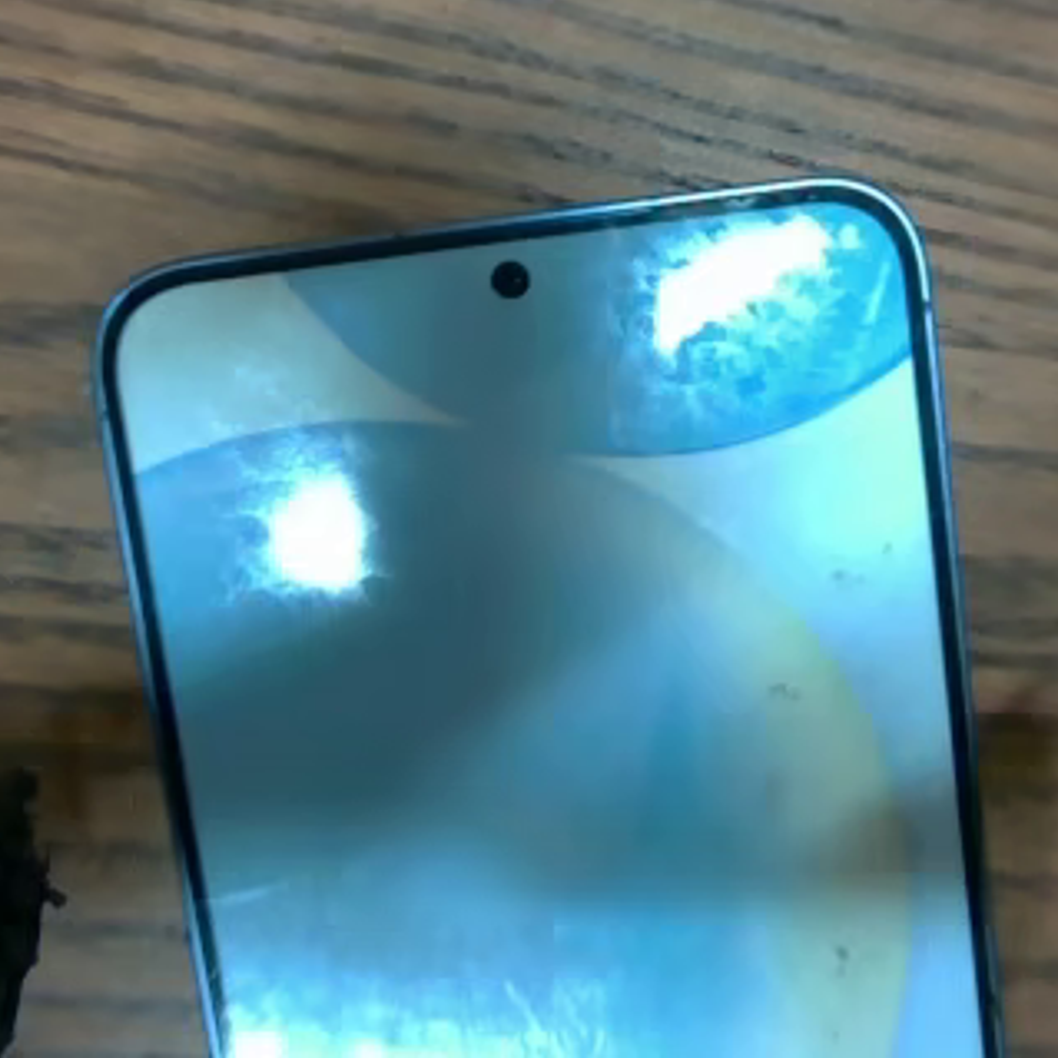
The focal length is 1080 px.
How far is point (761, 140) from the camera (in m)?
0.105
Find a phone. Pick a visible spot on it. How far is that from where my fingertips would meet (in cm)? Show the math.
Where the fingertips would meet: at (545, 845), depth ≈ 9.5 cm
Phone: at (529, 449), depth ≈ 9.7 cm
Forward = object depth - fingertip depth = 9.7 - 9.5 = 0.2 cm
Right of the fingertips ≈ -0.2 cm
Down from the fingertips ≈ -3.5 cm
Total distance = √(forward² + right² + down²) = √(0.2² + (-0.2)² + (-3.5)²) = 3.5 cm
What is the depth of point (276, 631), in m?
0.098
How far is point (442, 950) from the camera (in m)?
0.101
